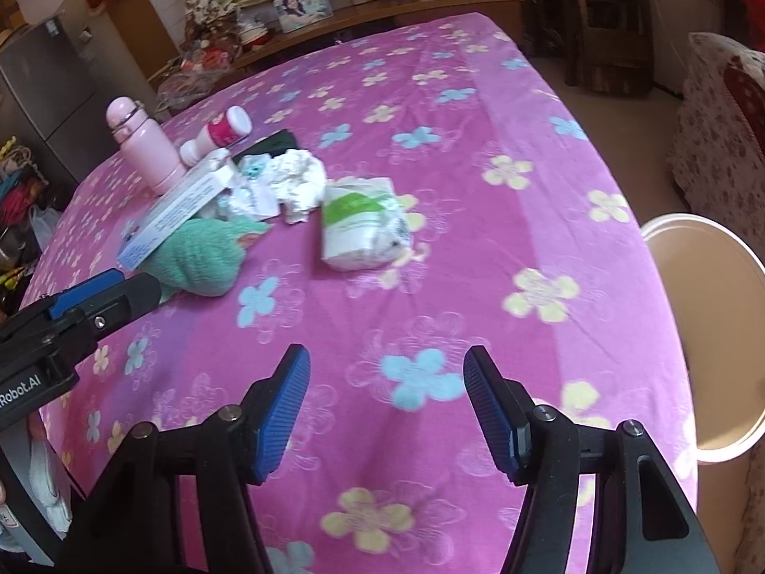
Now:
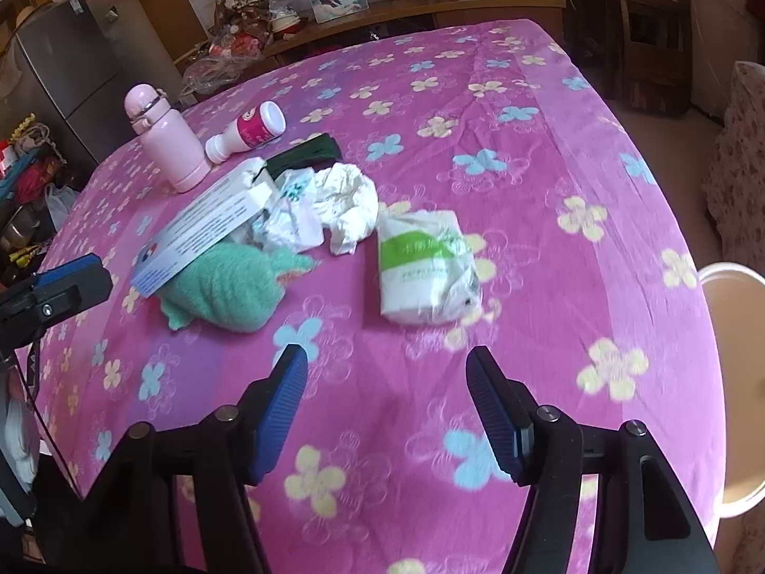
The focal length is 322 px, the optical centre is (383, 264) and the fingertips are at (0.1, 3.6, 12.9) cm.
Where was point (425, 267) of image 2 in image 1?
[358, 219]
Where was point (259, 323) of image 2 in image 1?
[224, 283]
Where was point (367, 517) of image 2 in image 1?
[317, 446]
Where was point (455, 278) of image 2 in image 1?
[383, 225]
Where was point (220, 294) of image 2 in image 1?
[191, 258]
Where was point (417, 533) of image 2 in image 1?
[362, 458]
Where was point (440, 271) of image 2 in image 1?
[372, 222]
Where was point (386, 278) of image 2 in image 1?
[326, 233]
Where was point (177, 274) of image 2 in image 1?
[156, 249]
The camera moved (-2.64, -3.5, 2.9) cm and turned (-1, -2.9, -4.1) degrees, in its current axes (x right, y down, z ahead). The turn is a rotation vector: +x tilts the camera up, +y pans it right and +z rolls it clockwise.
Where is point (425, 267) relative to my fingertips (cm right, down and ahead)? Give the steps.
Same point in image 1: (358, 219)
Lens distortion: small
With the camera's turn undone = (358, 219) rotated by (1, 2.9, 4.1) degrees = (378, 212)
Disparity in y = 212 - 267 = -55 px
Pixels from centre = 212 - 264 = -52 px
Depth = (focal length × move down - pixels from centre × move ahead) / disparity = (322 × (-3.5) - (-52) × 2.9) / (-55) = (-1127 - (-150.8)) / (-55) = -976.2 / (-55) = 17.7 cm
Right of the camera = (x - centre x) × depth / focal length = (425 - 383) × 17.7 / 322 = 2.3 cm
Down from the camera = (y - centre y) × depth / focal length = (267 - 264) × 17.7 / 322 = 0.2 cm
From the fingertips = (right, down, depth) - fingertips = (2.3, 0.2, 17.7) - (0.1, 3.6, 12.9) = (2.2, -3.4, 4.8) cm
If I closed now, would that point be between the fingertips? no
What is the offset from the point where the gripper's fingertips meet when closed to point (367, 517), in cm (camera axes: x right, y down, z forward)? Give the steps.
Same point in image 1: (317, 446)
Lens distortion: too large to triangulate
Depth by eye ≈ 12.4 cm
Right of the camera ≈ -0.8 cm
Down from the camera ≈ 12.7 cm
From the fingertips = (right, down, depth) - fingertips = (-0.8, 12.7, 12.4) - (0.1, 3.6, 12.9) = (-0.9, 9.1, -0.5) cm
If I closed now, would that point be between the fingertips? no
